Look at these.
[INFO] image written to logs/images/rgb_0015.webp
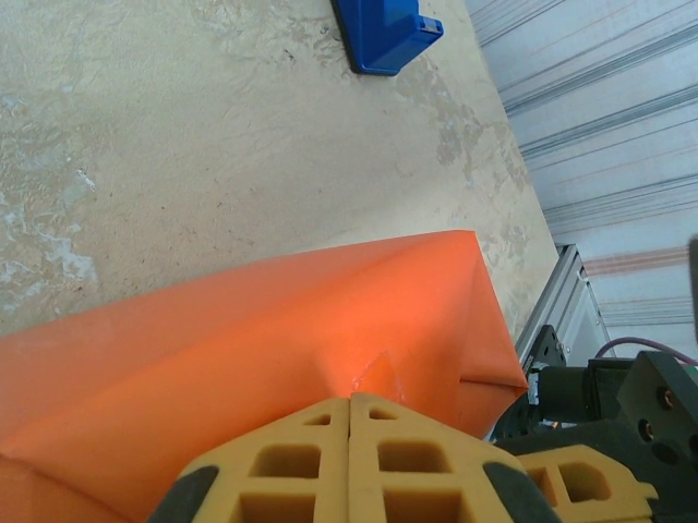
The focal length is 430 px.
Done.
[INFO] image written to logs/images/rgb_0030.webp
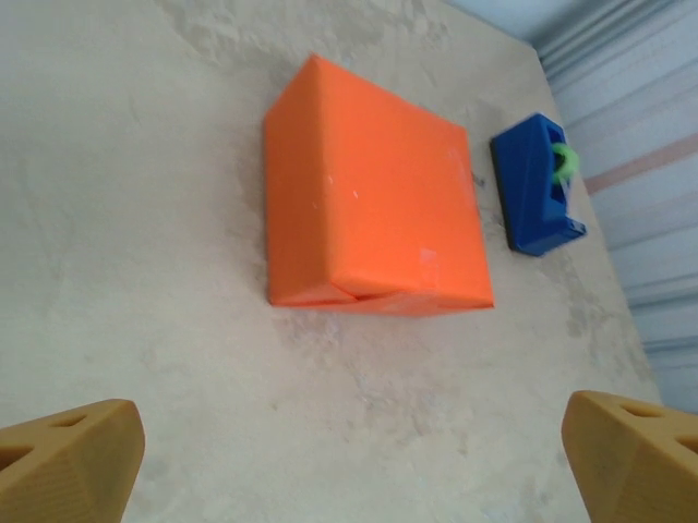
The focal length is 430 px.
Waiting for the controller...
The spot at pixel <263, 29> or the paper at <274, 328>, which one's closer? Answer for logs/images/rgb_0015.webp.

The paper at <274, 328>.

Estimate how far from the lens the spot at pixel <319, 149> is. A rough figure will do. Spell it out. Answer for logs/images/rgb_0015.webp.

Thirteen inches.

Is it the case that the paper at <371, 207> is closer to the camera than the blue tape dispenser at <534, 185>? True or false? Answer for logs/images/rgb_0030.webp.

True.

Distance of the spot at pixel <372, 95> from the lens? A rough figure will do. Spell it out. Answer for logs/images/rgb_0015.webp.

Fifteen inches.

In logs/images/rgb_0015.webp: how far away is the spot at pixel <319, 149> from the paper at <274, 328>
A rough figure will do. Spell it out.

Ten inches.

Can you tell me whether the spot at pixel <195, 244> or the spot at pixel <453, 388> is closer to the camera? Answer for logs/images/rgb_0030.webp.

The spot at pixel <195, 244>.

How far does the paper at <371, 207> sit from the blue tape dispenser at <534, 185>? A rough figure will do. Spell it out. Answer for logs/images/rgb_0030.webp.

Twelve inches.

